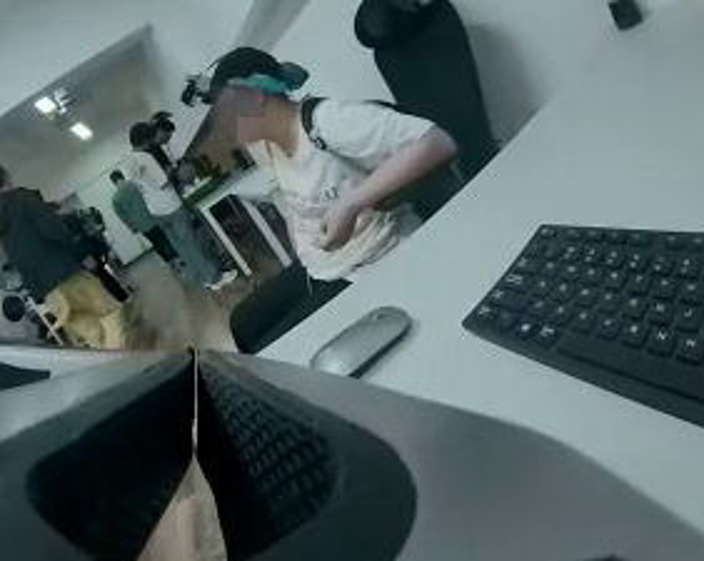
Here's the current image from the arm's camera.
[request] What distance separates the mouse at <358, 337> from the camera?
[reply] 39 centimetres.
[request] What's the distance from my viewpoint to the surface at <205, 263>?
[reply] 321 centimetres.
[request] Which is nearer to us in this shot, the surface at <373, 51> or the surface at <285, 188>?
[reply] The surface at <285, 188>.
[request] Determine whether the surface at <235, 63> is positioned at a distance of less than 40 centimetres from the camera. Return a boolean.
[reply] False
